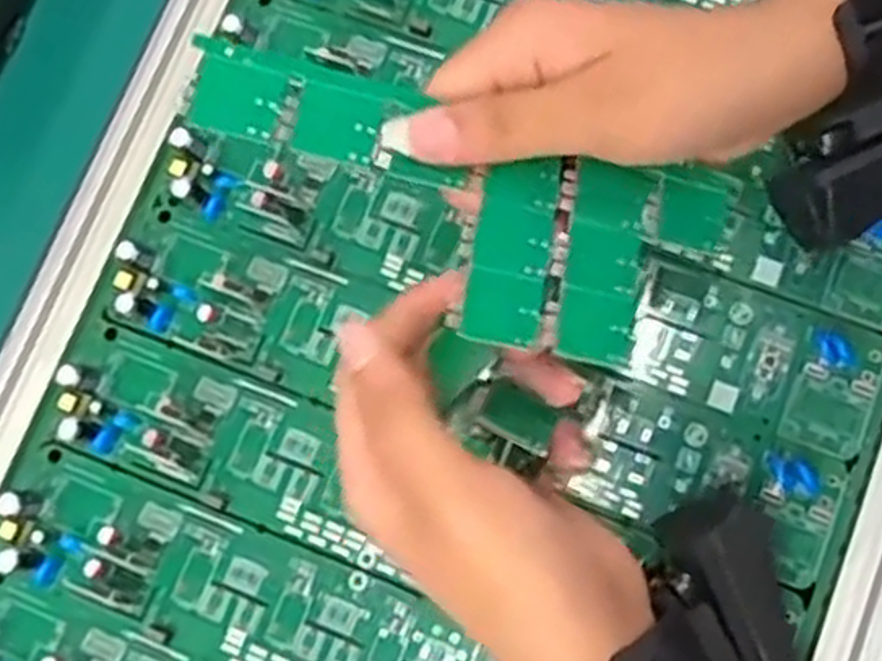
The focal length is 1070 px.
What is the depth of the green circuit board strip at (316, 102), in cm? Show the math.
Edges: (185, 111), (420, 166)
True size ≈ 6.7 cm
Size in the image = √((420 − 185)² + (166 − 111)²) = 241 px
Depth = focal length × true size ÷ size in the image = 1070 × 6.7 ÷ 241 = 29.7 cm
